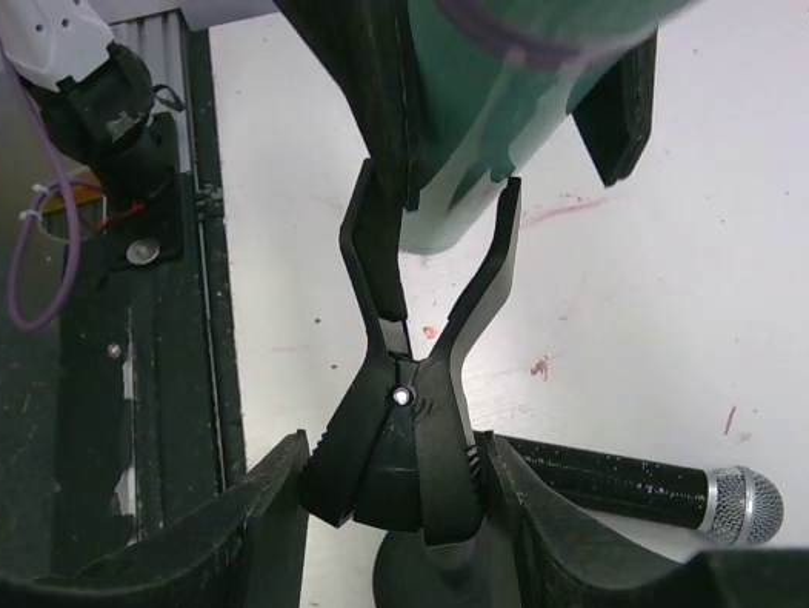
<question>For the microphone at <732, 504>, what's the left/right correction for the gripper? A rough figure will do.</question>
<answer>Right by 8 in</answer>
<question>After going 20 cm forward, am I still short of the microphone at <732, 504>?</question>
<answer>No</answer>
